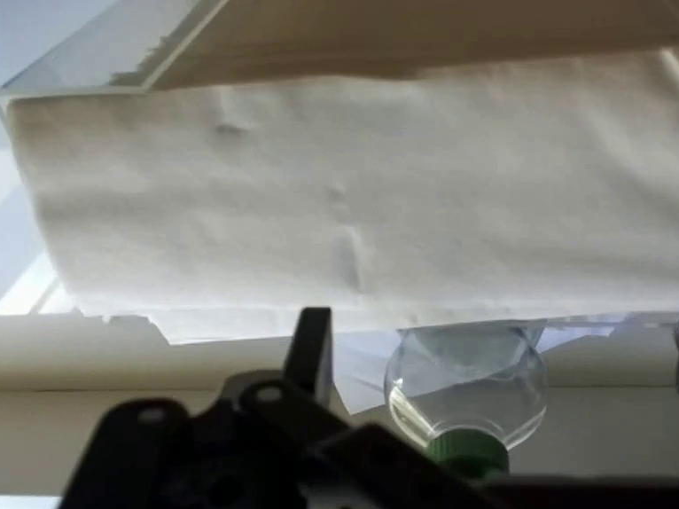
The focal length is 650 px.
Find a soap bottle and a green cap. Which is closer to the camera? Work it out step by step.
Soap bottle: pixel (466, 385), depth: about 24.5 cm
Green cap: pixel (469, 451), depth: about 21.9 cm
Depths: 21.9 < 24.5
Closer: green cap
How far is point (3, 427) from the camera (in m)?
0.547
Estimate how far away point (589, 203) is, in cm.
18.8
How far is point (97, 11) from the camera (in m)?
0.351
